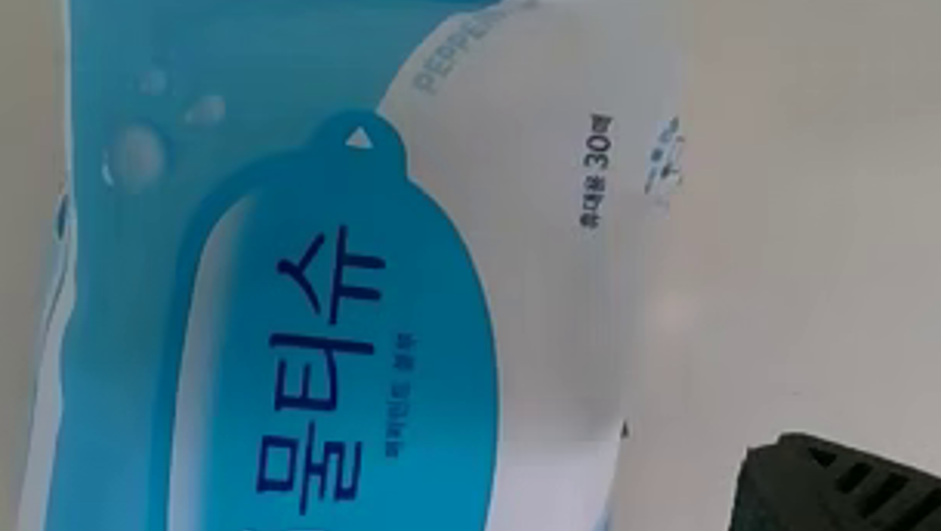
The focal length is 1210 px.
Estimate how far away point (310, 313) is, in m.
0.14
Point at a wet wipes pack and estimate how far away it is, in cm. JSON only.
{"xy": [368, 152], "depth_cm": 13.9}
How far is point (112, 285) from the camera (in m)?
0.14
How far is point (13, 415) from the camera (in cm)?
20.2
